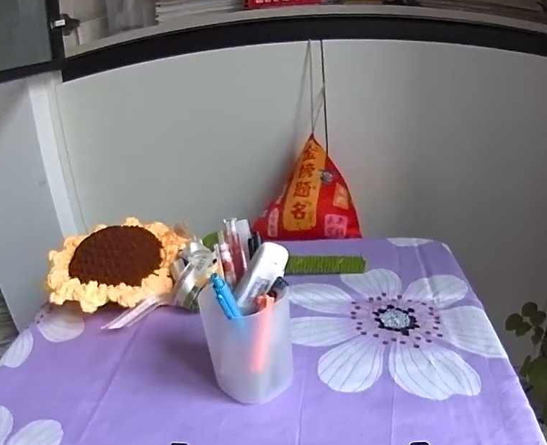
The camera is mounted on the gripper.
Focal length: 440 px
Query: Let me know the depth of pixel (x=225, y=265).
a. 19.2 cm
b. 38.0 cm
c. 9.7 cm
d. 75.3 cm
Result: b
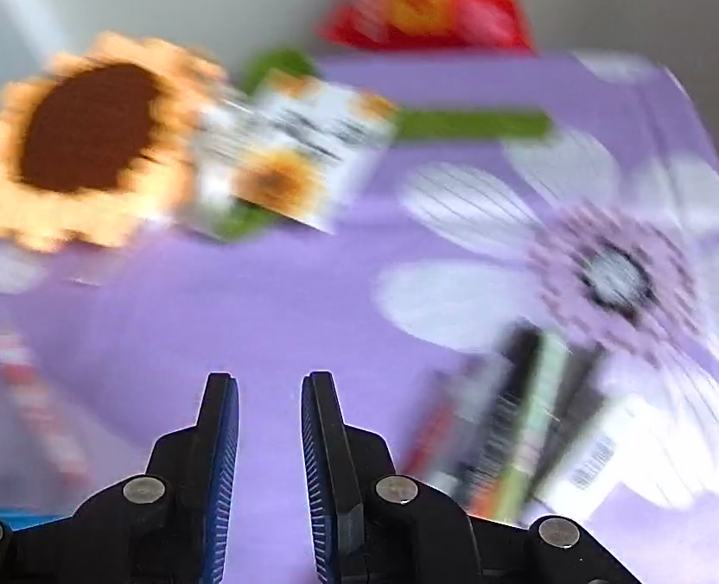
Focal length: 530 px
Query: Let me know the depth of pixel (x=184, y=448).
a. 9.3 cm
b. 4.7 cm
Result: a
